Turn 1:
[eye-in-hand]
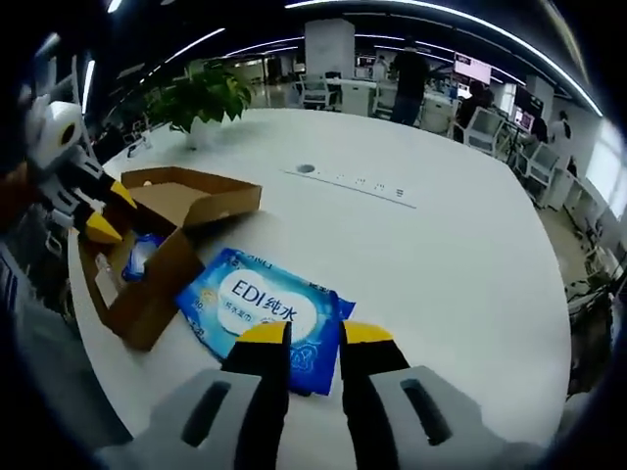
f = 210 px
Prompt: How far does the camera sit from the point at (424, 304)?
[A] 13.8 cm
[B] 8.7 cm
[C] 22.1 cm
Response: C

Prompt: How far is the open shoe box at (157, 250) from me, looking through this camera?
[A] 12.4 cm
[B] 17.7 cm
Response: B

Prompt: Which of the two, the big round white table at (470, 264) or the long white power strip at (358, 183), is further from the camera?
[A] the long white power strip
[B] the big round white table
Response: A

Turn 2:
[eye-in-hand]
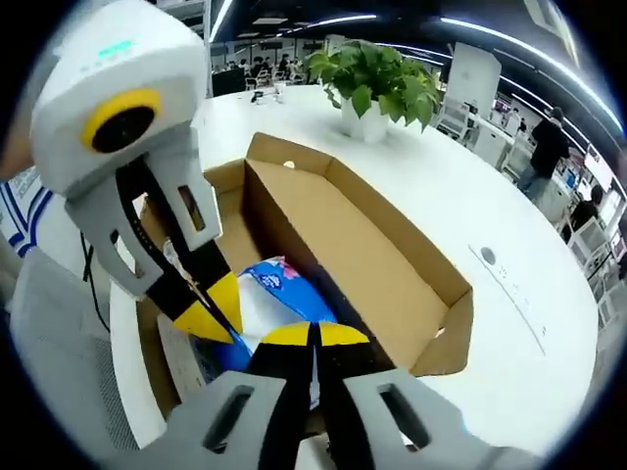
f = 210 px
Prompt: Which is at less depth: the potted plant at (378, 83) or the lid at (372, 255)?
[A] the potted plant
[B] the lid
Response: B

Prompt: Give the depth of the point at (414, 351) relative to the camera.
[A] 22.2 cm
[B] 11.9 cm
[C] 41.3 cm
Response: B

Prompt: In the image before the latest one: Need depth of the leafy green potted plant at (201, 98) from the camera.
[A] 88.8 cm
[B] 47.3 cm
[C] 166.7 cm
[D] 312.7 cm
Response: B

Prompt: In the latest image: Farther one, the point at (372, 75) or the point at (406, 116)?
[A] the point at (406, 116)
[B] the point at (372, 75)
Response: A

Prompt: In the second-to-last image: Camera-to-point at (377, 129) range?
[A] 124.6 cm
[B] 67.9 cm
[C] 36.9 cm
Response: B

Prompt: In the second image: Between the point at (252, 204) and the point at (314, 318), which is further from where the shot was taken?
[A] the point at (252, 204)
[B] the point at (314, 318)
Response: A

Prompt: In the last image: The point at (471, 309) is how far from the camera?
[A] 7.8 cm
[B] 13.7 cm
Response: B

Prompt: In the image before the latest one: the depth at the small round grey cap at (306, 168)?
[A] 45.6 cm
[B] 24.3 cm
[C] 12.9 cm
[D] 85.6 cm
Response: A

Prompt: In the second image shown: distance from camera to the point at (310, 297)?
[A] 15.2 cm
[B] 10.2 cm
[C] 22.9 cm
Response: A

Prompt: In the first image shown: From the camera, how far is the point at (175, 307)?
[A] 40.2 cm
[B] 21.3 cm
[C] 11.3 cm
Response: B

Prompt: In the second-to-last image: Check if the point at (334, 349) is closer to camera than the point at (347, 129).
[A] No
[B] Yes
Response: B

